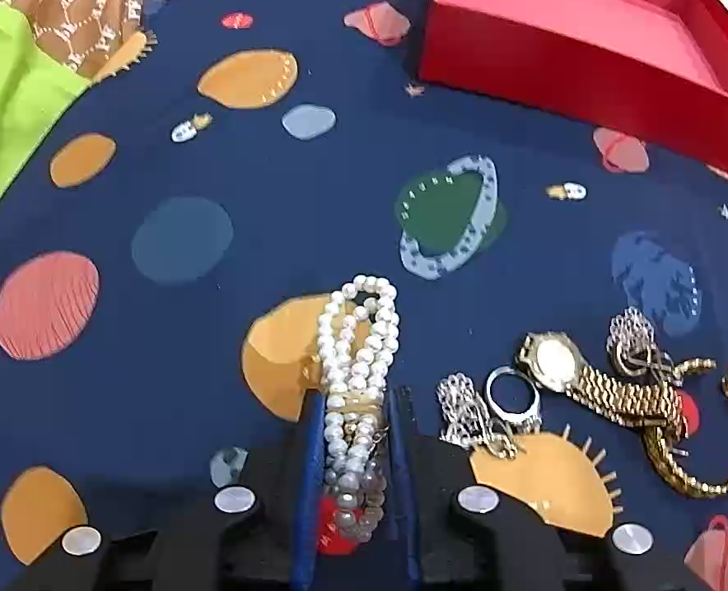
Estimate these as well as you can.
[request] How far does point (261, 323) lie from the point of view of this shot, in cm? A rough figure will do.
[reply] 17
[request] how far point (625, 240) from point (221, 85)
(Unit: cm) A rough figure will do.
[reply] 21
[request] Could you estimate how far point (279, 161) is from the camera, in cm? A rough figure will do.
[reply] 21
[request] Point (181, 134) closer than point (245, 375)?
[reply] no
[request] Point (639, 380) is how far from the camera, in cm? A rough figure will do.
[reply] 17
